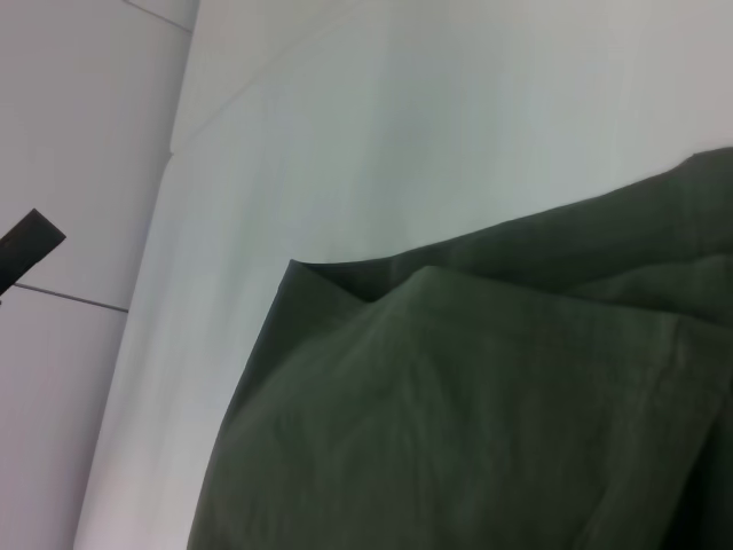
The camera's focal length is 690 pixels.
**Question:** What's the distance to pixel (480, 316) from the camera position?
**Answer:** Around 28.8 cm.

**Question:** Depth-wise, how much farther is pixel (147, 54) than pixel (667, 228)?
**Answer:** Around 70.1 cm.

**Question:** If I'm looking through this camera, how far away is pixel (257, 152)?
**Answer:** Around 61.1 cm.

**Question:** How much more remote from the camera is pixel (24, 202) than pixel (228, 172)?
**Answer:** Around 16.5 cm.

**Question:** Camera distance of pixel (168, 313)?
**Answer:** Around 70.7 cm.

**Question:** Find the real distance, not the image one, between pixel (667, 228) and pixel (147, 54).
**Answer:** Around 85.6 cm.

